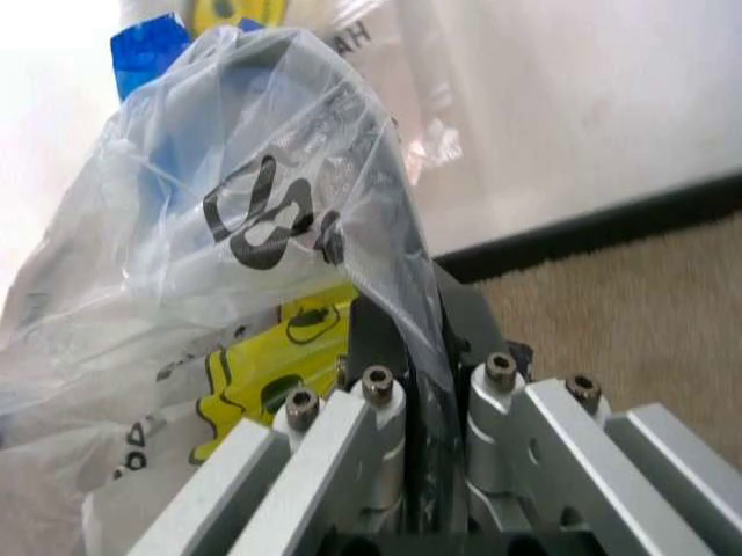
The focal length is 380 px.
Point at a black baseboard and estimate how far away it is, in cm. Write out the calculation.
Position in the image: (702, 203)
Edges: (589, 216), (597, 249)
Span in the image = √((597 − 589)² + (249 − 216)²) = 34 px
True span ≈ 4.1 cm
Distance = focal length × true span ÷ span in the image = 380 × 4.1 ÷ 34 = 45.8 cm
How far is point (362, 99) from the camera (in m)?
0.107
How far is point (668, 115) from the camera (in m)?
0.395
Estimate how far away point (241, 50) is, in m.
0.119
